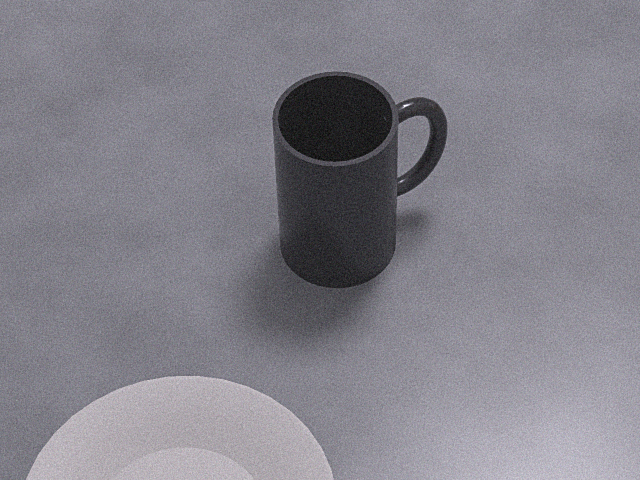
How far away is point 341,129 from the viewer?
1.01 metres

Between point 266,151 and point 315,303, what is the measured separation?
11.4 centimetres

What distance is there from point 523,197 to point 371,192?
0.13 meters

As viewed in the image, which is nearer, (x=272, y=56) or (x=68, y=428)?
(x=68, y=428)

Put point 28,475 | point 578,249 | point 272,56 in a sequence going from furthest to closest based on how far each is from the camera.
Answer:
point 272,56 → point 578,249 → point 28,475

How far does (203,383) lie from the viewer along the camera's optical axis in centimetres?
95.8

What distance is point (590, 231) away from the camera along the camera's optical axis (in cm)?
103.8

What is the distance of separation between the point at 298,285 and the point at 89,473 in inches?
6.42

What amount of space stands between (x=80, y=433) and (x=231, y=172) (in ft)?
0.66

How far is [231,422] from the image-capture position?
951 millimetres

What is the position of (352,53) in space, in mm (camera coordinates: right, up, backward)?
(20, 114, -1126)

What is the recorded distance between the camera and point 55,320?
100.7cm

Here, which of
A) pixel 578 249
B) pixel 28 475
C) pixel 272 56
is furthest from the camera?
pixel 272 56

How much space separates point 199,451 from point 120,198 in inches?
7.11

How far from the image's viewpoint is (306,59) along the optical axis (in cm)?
112.3

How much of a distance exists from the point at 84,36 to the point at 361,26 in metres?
0.17

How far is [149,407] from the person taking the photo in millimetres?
955

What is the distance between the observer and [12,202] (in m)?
1.06

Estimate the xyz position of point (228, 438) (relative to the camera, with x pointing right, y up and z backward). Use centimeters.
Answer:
(-4.7, -10.3, -94.9)

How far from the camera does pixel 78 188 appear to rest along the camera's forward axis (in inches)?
41.91

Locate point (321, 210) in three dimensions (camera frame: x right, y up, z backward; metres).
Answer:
(0.001, 0.015, -0.964)

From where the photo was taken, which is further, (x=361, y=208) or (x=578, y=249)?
(x=578, y=249)
